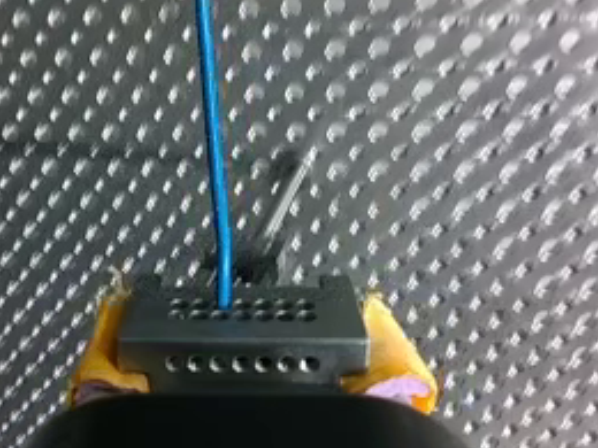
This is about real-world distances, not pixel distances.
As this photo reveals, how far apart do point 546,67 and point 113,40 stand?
0.665 feet

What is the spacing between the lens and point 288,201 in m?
0.31

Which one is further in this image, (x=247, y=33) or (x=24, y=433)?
(x=24, y=433)

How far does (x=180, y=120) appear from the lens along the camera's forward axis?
352mm

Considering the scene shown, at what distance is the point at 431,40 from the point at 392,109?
35mm

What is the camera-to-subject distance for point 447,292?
14.42 inches

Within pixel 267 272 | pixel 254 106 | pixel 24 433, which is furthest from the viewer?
pixel 24 433

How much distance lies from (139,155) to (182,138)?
0.03 meters

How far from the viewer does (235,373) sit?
11.2 cm

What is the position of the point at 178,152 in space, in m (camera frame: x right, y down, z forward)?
(-0.063, -0.038, 0.359)

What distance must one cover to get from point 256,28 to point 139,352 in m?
0.24

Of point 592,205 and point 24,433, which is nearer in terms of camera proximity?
point 592,205

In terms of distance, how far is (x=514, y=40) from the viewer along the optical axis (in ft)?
1.03

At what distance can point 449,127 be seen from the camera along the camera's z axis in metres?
0.33

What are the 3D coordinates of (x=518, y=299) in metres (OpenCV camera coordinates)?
(0.110, 0.038, 0.362)

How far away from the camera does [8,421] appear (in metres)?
0.46

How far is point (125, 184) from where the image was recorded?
372 millimetres
